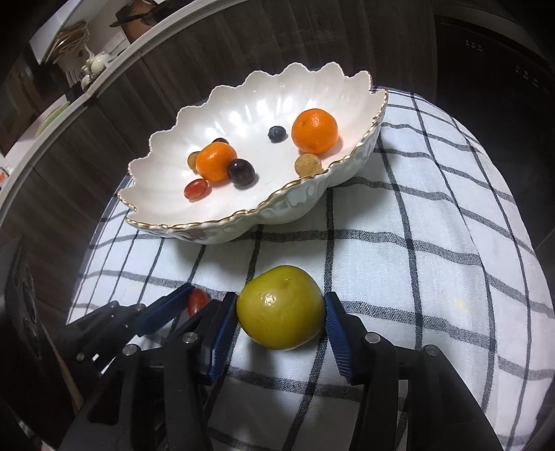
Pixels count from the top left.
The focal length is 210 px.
Question: Is the width of the dark purple grape at pixel (241,174) above 5 centimetres?
Options: Yes | No
Answer: No

Question: Can you tell me which is farther away, the green-yellow fruit or the dark purple grape at pixel (241,174)?
Options: the green-yellow fruit | the dark purple grape
Answer: the dark purple grape

Question: Now find how far the dark purple grape at pixel (241,174) is from the green-yellow fruit at pixel (280,307).
Options: 9 centimetres | 13 centimetres
Answer: 13 centimetres

